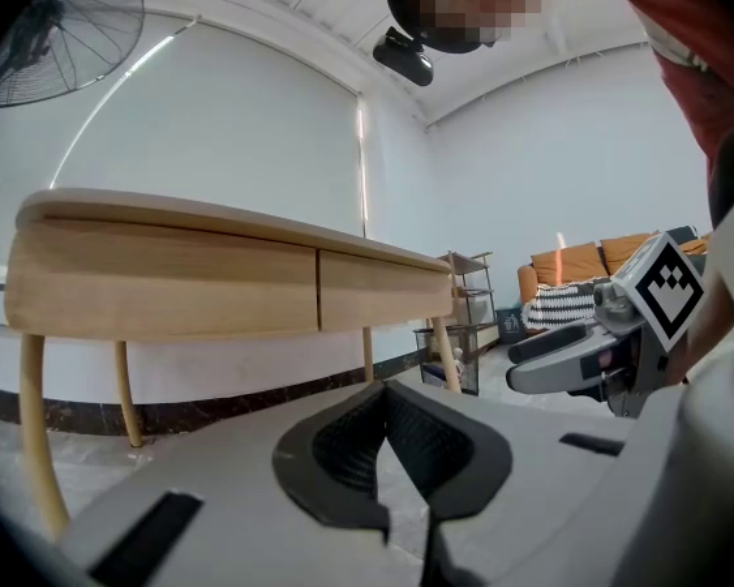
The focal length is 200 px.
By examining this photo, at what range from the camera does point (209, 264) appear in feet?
0.579

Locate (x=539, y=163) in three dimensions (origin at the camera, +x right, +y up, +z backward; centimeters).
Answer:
(161.3, 122.1, -125.2)

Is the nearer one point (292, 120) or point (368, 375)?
point (368, 375)

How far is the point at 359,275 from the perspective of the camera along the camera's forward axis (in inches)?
12.12

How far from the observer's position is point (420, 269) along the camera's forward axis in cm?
42.4

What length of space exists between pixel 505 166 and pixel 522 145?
310 mm

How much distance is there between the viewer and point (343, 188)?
1244 millimetres

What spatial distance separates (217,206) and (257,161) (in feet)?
3.329

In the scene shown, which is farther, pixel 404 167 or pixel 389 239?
pixel 404 167

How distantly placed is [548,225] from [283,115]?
7.288 feet

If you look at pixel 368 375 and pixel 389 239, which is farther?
pixel 389 239

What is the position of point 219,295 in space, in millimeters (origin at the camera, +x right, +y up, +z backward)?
(-154, -3, -182)

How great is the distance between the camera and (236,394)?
536mm

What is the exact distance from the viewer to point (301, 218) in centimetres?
100.8

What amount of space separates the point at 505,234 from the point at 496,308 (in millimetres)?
699

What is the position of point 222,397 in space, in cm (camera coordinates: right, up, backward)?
(-45.0, -32.3, -50.5)

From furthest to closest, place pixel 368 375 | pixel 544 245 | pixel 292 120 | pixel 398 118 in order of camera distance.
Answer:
pixel 398 118, pixel 544 245, pixel 292 120, pixel 368 375

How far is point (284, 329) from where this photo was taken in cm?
22.5

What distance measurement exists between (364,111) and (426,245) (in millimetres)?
1454

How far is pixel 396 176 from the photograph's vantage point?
4.467 ft

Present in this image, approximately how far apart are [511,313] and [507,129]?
194.5 cm

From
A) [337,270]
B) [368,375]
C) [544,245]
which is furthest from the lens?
[544,245]

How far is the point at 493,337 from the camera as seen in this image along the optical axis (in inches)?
52.55
